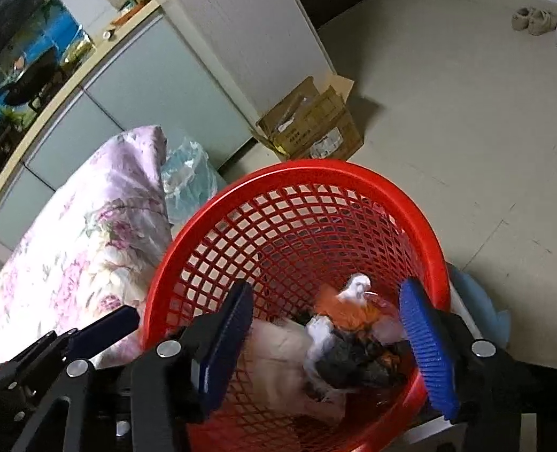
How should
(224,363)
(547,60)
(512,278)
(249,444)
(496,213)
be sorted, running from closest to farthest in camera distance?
(224,363) → (249,444) → (512,278) → (496,213) → (547,60)

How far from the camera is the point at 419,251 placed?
15.5cm

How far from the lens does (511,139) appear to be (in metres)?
0.812

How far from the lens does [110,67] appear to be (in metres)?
0.937

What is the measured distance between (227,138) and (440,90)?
0.880m

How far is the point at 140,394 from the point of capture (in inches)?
2.53

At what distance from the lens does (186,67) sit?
107.8 cm

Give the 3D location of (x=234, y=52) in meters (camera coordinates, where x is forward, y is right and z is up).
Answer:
(0.880, -0.145, 0.512)

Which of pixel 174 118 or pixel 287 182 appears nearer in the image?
pixel 287 182

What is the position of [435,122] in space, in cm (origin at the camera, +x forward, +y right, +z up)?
(99.8, 53.5, 35.5)

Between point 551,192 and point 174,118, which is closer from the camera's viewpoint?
point 551,192

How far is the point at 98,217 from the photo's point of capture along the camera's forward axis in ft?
1.058

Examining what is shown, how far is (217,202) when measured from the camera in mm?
248

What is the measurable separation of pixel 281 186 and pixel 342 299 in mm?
109

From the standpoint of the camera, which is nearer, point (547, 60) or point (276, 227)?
point (276, 227)

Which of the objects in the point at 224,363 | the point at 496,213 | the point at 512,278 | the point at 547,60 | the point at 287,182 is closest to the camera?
the point at 224,363

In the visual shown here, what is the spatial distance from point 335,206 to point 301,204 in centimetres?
2.9

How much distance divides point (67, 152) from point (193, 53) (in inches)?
23.36

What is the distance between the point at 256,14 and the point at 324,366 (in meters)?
0.948

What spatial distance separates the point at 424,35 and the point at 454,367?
1667 millimetres

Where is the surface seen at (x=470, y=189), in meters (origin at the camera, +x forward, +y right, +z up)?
(0.823, 0.544, 0.101)

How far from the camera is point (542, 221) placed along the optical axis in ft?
2.164

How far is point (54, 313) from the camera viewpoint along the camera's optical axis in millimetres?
282
